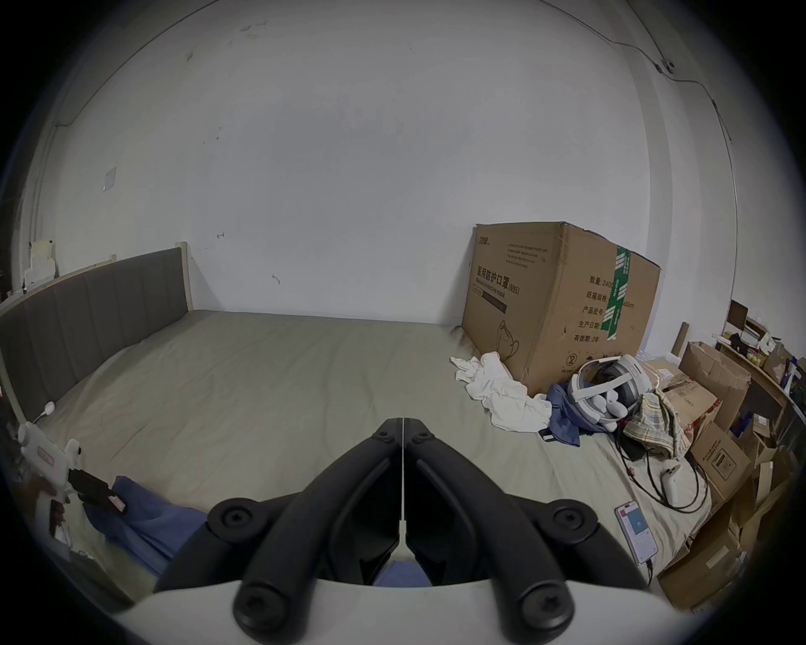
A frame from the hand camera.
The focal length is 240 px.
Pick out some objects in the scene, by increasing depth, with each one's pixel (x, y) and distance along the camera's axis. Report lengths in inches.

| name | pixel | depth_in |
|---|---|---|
| blue cloth | [566, 423] | 19.0 |
| large cardboard box | [551, 299] | 19.9 |
| white cloth | [510, 406] | 20.6 |

